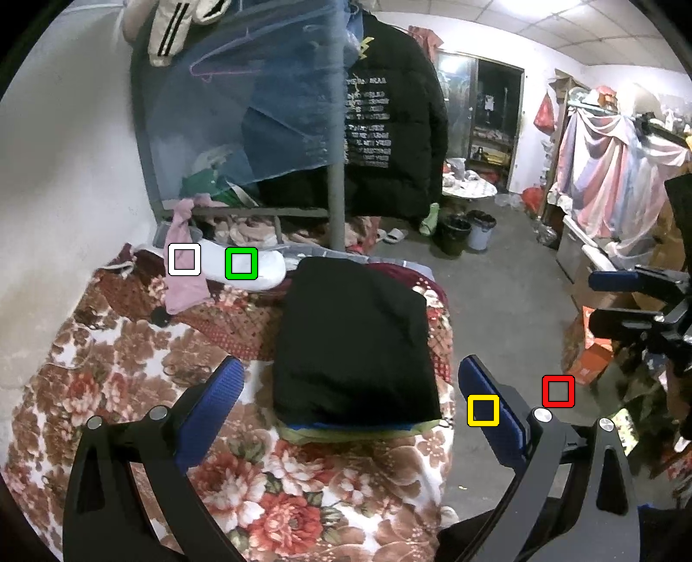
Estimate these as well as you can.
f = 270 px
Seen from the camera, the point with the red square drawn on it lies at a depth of 1059 millimeters.
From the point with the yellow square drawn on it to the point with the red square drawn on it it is 1572 millimeters.
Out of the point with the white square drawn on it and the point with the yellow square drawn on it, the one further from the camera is the point with the white square drawn on it.
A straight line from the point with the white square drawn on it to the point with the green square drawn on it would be 249 millimeters long.
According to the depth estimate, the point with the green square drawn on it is 838 millimeters from the camera.
